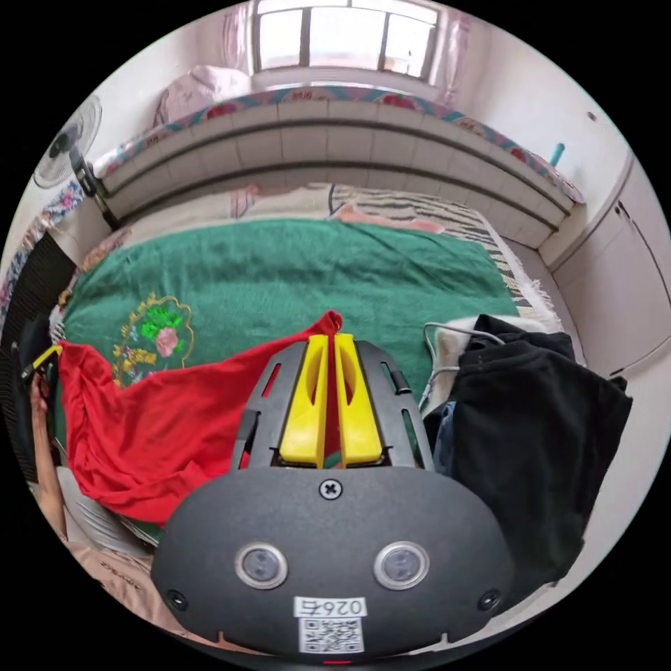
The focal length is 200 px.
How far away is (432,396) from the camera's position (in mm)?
321

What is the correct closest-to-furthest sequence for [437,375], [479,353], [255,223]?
[479,353]
[437,375]
[255,223]

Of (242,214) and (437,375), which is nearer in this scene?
(437,375)

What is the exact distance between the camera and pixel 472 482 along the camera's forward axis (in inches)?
5.45

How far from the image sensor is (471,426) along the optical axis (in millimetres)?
163

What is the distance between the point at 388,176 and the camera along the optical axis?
974 millimetres

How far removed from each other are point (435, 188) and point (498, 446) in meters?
1.562

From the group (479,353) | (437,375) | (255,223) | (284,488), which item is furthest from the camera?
(255,223)

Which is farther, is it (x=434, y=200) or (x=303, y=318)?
(x=434, y=200)

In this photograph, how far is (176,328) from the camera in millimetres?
363

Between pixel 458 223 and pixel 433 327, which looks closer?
pixel 433 327

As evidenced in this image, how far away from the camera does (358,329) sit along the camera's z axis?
372 mm

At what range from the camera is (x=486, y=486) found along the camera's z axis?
0.129 meters

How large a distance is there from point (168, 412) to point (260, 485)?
39.1 centimetres

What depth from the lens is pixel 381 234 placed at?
1.506 feet

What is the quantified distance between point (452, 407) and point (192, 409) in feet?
1.392

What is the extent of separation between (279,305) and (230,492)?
37.4 centimetres

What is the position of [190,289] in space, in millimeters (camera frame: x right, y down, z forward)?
(-367, -131, 404)

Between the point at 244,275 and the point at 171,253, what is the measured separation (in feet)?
0.997

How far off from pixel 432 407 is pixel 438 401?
1.6 cm

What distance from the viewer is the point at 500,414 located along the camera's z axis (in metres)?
0.153

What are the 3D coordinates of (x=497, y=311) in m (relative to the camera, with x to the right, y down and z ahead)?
(0.415, -0.079, 0.412)

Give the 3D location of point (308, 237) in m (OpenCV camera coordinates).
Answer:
(-0.072, -0.257, 0.447)
